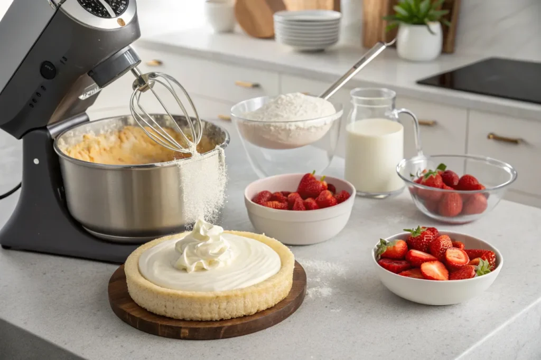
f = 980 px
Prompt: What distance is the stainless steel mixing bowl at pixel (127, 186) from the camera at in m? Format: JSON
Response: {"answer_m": 1.30}

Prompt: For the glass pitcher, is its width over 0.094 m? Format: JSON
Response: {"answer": true}

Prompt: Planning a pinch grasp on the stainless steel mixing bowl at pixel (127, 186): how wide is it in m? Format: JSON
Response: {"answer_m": 0.22}

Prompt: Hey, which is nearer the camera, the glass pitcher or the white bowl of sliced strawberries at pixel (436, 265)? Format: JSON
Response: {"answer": "white bowl of sliced strawberries"}

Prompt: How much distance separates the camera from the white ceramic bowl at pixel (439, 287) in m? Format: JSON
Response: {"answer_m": 1.18}

